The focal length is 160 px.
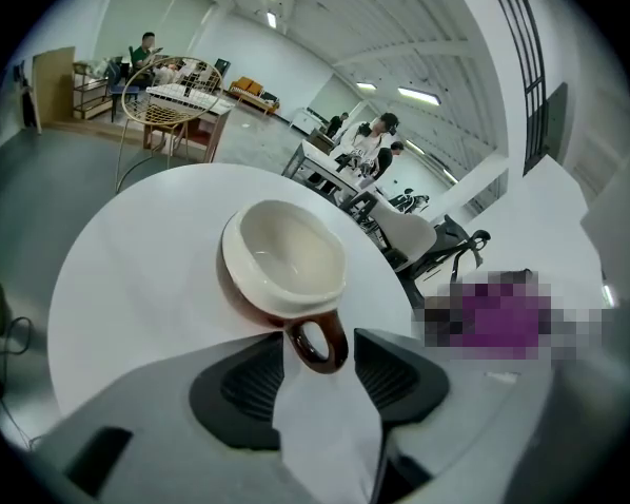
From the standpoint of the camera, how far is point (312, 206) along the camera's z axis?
1.020ft

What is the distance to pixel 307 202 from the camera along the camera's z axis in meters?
0.31

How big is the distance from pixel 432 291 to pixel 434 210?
45.74 inches

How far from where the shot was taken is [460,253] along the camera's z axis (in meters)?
1.39

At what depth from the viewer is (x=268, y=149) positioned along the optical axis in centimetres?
257.3

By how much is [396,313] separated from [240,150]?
2688 millimetres

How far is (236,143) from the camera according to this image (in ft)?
6.71

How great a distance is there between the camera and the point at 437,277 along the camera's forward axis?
1.58m

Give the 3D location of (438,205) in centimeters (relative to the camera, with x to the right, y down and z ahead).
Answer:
(177.4, -68.4, 191.1)

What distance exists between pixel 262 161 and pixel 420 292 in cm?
284.5

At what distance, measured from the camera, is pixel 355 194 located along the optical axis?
1.50 meters

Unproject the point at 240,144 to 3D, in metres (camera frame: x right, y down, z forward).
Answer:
(-1.155, -1.672, 2.098)

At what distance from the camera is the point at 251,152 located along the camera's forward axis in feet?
7.09

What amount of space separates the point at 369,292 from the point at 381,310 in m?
0.04

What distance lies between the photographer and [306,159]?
1207 millimetres

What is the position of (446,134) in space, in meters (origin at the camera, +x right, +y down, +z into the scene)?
(3.049, -2.775, 2.589)
